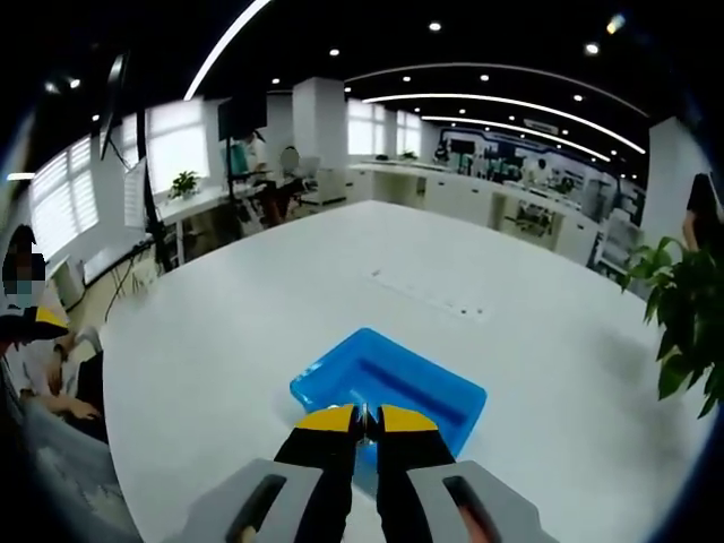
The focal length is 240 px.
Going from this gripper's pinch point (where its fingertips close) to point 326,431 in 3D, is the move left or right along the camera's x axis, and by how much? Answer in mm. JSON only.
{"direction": "left", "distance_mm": 18}

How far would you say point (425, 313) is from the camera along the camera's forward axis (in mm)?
391

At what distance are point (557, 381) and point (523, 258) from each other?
1.495 ft

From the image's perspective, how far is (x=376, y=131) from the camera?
4.780 meters

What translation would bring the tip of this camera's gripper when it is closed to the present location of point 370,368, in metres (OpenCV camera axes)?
(0.003, 0.037, 0.165)

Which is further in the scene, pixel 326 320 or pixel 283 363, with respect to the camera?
pixel 326 320

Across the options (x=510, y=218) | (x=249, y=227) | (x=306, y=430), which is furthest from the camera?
(x=510, y=218)

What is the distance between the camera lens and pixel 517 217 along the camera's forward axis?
340.1cm

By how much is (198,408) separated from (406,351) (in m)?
0.271

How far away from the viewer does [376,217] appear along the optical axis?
33.32 inches

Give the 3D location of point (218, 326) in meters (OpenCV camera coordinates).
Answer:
(-0.250, 0.063, 0.354)

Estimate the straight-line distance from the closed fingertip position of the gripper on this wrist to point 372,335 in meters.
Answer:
0.153

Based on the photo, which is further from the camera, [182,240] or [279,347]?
[182,240]

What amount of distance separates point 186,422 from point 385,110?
6362 mm

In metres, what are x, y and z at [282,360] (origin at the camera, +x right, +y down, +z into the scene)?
(-0.113, 0.097, 0.304)

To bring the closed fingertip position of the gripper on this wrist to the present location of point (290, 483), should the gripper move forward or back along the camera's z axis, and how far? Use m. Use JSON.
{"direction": "back", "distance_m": 0.079}

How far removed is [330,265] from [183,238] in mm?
1818

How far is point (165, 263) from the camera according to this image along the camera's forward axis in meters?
0.638

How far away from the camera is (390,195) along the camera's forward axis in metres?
3.207

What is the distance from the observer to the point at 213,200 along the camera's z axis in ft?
5.182

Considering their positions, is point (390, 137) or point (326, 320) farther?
point (390, 137)

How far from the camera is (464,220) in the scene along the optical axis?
7.460 feet

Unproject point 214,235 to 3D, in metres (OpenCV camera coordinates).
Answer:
(-1.640, -0.588, 2.197)

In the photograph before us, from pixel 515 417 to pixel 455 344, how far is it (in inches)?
5.66

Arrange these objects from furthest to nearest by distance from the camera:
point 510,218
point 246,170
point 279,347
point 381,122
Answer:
point 381,122 > point 510,218 > point 246,170 > point 279,347

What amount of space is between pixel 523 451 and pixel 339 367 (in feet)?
0.804

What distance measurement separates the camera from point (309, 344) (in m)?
0.332
